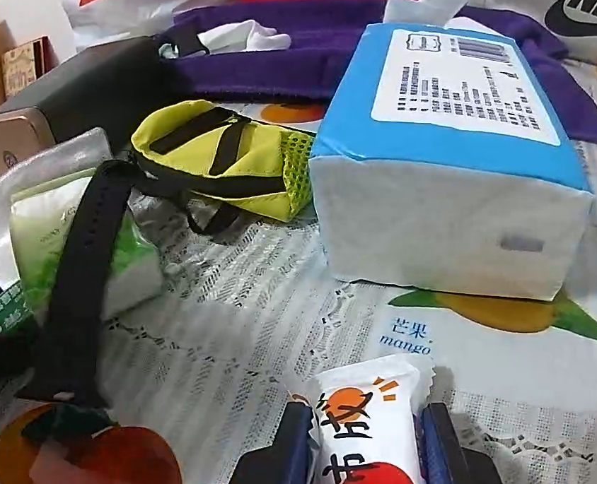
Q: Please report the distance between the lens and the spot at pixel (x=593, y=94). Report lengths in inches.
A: 11.6 in from the camera.
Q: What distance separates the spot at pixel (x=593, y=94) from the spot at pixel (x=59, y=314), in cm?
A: Around 39.6 cm.
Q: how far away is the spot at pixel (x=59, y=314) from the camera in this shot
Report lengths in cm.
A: I'd say 12.7 cm.
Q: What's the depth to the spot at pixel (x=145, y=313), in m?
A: It's 0.162 m away.
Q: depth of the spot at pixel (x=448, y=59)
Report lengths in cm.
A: That's 17.4 cm.
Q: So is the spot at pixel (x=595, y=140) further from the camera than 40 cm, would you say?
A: No
